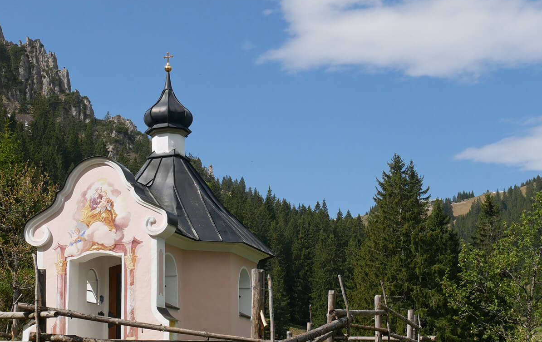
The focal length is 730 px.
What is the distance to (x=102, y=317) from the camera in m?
15.0

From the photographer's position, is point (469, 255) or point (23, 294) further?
point (23, 294)

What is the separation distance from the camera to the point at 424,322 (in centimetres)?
3731

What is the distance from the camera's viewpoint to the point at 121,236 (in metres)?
19.8

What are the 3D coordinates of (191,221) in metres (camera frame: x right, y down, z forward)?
(-2.35, 1.51, 21.82)

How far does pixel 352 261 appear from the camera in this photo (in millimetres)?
74946

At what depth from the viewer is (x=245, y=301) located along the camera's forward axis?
2278cm

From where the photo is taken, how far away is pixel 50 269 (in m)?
20.5

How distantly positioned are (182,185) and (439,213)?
2318cm

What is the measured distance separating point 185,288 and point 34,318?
7669mm

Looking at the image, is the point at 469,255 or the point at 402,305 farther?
the point at 402,305

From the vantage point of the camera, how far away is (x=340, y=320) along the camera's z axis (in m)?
18.7

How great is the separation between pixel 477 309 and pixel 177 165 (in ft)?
59.6

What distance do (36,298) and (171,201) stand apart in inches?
349

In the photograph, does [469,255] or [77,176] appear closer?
[77,176]

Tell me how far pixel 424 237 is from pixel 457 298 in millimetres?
9019

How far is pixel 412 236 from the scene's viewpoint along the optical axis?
39943 millimetres

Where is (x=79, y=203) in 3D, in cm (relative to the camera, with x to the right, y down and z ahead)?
(-532, 89, 2046)

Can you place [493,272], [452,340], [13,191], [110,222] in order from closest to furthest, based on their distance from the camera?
[110,222], [493,272], [452,340], [13,191]

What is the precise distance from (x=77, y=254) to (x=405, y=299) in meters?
22.7

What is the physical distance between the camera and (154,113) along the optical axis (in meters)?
24.7

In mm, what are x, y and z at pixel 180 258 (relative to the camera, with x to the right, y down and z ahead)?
(-2621, 2556, 21421)

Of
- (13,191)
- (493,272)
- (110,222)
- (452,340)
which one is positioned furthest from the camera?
(13,191)
